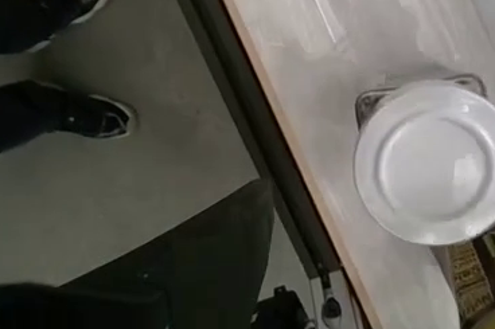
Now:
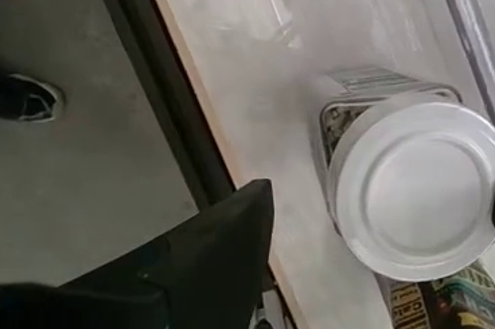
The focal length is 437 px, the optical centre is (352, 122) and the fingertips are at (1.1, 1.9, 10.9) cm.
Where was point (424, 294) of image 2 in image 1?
[482, 261]
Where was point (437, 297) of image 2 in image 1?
out of view
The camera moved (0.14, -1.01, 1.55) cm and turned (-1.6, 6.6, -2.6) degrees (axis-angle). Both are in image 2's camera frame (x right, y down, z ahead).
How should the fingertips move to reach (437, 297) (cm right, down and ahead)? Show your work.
Match in image 1: out of view, so can't triangulate
Depth by eye ≈ 16.1 cm
Right of the camera = (x − centre x) × depth / focal length = (437 − 352) × 16.1 / 437 = 3.1 cm
Down from the camera = (y − centre y) × depth / focal length = (297 − 122) × 16.1 / 437 = 6.4 cm
From the fingertips = (right, down, depth) − fingertips = (3.1, 6.4, 16.1) − (1.1, 1.9, 10.9) = (2.0, 4.5, 5.2) cm
Between the fingers? no
